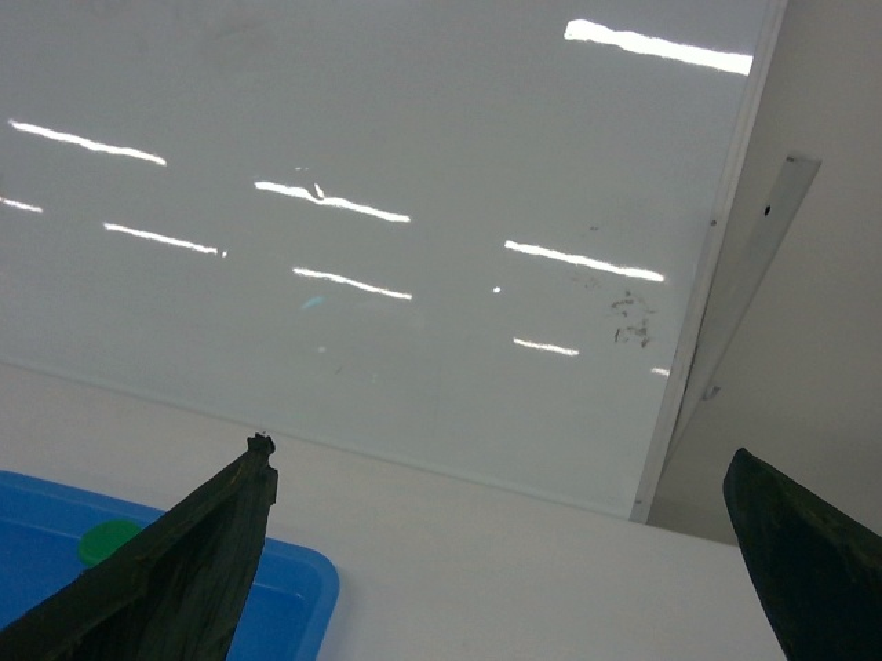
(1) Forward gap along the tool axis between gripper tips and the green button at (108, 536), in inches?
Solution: 6.7 inches.
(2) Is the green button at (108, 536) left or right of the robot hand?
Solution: Left.
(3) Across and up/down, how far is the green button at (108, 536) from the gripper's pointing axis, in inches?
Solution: 9.5 inches left, then 8.9 inches down.
